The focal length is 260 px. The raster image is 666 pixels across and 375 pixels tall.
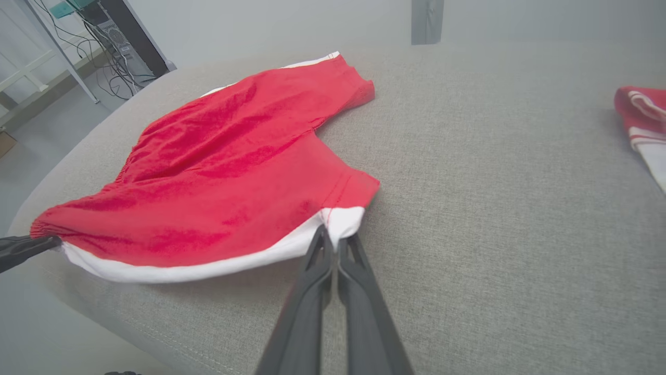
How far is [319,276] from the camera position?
2.87 inches

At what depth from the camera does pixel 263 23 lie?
0.746 m

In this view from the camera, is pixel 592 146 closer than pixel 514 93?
Yes

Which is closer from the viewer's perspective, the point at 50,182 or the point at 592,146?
the point at 592,146

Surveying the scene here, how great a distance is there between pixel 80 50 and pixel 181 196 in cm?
198.5

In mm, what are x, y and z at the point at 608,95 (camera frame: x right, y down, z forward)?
(277, -90, 244)

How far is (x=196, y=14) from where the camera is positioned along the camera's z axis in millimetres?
798

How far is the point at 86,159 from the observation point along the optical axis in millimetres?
406

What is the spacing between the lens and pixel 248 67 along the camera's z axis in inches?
18.37

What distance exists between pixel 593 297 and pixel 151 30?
4.217ft

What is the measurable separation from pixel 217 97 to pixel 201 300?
0.798 ft

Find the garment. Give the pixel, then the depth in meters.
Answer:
(228,171), 0.250 meters

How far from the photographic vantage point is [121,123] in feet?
1.477

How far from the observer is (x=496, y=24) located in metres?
0.549

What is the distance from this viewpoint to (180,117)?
0.313 meters

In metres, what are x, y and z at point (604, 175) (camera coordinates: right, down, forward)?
(0.217, -0.007, 0.196)

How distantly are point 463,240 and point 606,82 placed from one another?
250 mm

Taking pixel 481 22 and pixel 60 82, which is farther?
pixel 60 82

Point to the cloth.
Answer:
[642, 120]
